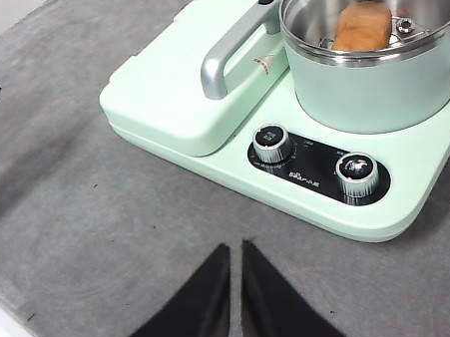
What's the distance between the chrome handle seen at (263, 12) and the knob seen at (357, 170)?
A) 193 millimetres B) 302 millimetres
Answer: A
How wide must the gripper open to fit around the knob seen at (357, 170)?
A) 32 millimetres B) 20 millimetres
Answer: A
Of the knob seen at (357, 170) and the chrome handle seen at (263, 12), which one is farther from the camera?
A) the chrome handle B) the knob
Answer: A
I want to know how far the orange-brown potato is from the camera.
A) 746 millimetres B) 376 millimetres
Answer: B
